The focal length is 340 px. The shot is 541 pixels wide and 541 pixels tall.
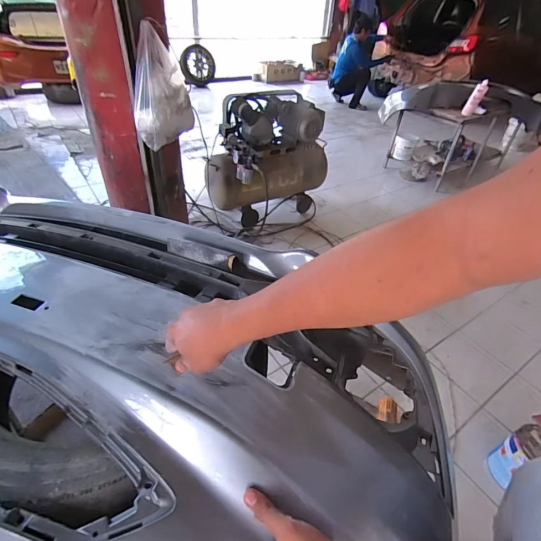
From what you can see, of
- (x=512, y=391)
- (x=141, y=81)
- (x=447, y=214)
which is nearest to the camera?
(x=447, y=214)

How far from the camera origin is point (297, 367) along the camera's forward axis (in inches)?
19.49

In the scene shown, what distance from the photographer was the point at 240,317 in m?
0.347

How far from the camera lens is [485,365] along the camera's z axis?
158.9 cm

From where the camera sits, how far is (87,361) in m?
0.457

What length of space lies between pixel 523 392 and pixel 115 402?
1.771 metres

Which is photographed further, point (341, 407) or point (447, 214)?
point (341, 407)

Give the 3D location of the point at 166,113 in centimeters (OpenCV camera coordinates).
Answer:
(-38.7, -58.0, 125.4)

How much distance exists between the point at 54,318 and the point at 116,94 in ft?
3.759

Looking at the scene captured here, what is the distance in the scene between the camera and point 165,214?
67.68 inches

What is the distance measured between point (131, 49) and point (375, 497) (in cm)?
145.3

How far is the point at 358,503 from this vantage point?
1.384 feet

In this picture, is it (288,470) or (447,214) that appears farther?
(288,470)

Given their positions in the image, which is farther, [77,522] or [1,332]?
[1,332]

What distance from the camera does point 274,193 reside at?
2.446 metres

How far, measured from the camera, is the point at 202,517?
14.85 inches

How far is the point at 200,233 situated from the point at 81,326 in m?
0.302

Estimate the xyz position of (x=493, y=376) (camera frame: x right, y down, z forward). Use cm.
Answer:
(103.0, 49.0, 156.5)

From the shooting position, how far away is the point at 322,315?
323 millimetres

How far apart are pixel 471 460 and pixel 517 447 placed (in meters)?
0.227

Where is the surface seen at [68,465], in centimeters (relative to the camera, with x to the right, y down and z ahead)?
(-24.8, 23.9, 41.6)

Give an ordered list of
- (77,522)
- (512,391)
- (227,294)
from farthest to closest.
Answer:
1. (512,391)
2. (227,294)
3. (77,522)

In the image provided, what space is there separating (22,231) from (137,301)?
42.0 centimetres
